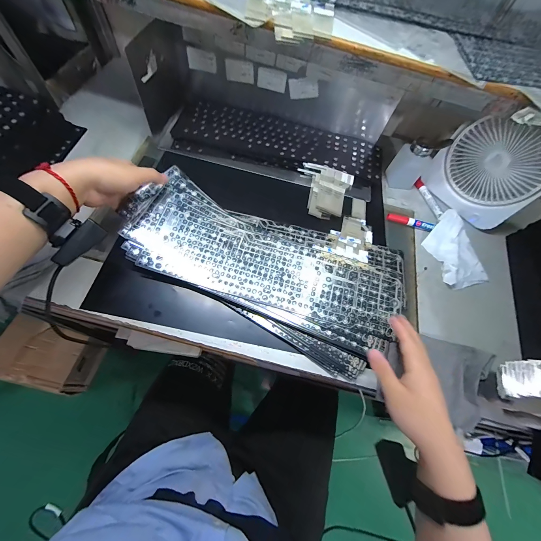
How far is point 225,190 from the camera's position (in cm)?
57.0

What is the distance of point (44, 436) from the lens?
112.7 centimetres

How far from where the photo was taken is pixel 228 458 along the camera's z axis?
0.456 meters

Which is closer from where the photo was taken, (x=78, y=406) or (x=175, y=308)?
(x=175, y=308)

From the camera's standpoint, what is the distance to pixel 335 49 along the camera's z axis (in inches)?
13.62

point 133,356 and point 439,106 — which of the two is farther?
point 133,356

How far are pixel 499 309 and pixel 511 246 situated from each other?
0.504 ft

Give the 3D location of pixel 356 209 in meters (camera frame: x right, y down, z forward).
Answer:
(0.184, -0.130, 0.545)

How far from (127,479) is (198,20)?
716mm

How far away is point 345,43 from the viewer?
13.25 inches

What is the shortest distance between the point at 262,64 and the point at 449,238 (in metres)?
0.525

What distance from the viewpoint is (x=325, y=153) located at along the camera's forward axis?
1.873 ft

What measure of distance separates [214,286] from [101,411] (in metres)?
1.238

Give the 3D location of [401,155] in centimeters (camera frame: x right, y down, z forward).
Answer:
(28.4, -24.9, 55.4)

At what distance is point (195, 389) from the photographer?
0.570 m

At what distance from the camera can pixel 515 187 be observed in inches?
18.81

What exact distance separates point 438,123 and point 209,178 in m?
0.586

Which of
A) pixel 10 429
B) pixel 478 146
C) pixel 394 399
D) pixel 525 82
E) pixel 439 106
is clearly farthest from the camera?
pixel 10 429

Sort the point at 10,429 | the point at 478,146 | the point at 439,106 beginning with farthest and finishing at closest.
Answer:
the point at 10,429 → the point at 439,106 → the point at 478,146

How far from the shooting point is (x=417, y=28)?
37.3 centimetres

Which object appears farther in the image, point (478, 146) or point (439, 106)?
point (439, 106)

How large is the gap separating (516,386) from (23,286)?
701 mm

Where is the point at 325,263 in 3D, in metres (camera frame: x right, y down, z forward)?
(0.095, -0.012, 0.443)
